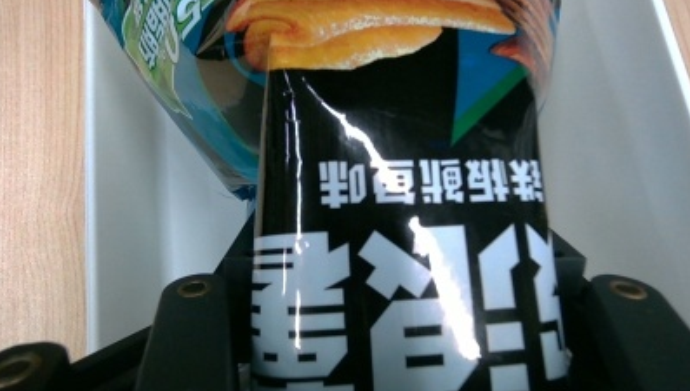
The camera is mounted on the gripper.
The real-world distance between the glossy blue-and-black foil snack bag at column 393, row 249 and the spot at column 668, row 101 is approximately 133 mm.
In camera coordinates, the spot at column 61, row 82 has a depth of 164 mm.
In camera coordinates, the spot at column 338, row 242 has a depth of 63 mm.
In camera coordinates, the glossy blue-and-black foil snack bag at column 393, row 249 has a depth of 62 mm.
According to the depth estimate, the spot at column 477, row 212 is 64 mm from the camera.
